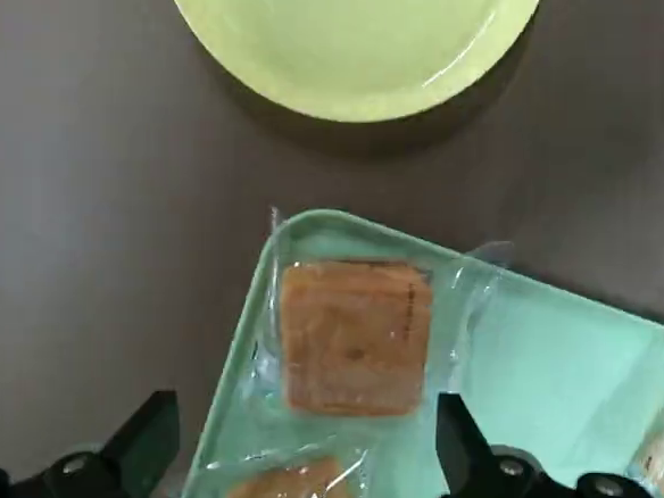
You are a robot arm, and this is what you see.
point-to-point distance the corner pack @ (354,335)–the spot at (534,391): 13.5 cm
the spot at (2,172) z distance from camera: 22.5 cm
farther object (the spot at (154,285) | the corner pack @ (354,335)): The spot at (154,285)
the spot at (534,391)/the spot at (428,0) farther from lens: The spot at (534,391)
straight-line distance the spot at (574,34) to the spot at (2,172): 30.1 cm
lens-to-spot at (574,34) distance: 22.6 cm
point-to-point distance the spot at (554,246)–the spot at (154,285): 22.5 cm
the spot at (189,404) distance from lens: 25.7 cm
